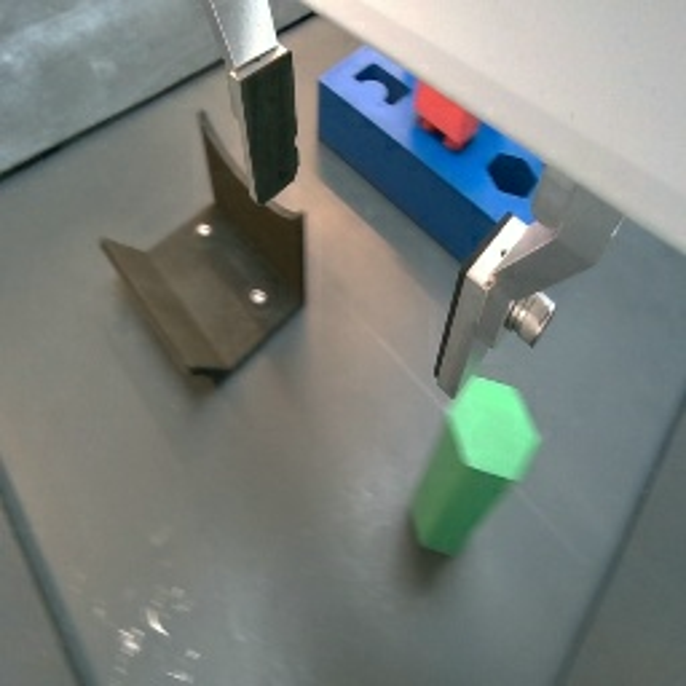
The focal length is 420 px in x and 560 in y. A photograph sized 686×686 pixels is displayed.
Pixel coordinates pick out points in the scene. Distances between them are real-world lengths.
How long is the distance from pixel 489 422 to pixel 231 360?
0.190m

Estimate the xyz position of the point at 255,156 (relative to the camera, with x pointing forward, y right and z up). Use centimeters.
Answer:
(14.5, -2.8, 4.9)

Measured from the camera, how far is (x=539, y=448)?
0.298 m

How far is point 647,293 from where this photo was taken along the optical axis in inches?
14.37

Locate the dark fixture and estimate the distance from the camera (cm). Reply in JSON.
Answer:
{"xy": [199, 282], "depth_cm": 34.0}

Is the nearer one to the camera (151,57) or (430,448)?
(430,448)

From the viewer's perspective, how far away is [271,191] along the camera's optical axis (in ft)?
0.514

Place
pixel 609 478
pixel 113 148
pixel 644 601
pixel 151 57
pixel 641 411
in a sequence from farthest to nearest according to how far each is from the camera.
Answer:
1. pixel 151 57
2. pixel 113 148
3. pixel 641 411
4. pixel 609 478
5. pixel 644 601

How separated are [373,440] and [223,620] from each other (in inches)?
5.01

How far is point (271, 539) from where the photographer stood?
0.264m

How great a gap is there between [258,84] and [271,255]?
0.680ft

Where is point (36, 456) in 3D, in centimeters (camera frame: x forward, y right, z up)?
(28.0, -20.2, -5.8)

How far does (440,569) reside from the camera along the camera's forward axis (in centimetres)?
26.0

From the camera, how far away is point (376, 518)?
27.2 cm

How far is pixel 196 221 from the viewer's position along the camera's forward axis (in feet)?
1.211

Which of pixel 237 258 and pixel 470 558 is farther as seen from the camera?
pixel 237 258

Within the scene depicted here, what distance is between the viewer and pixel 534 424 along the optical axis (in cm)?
30.5

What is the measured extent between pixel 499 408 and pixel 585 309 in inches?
8.46
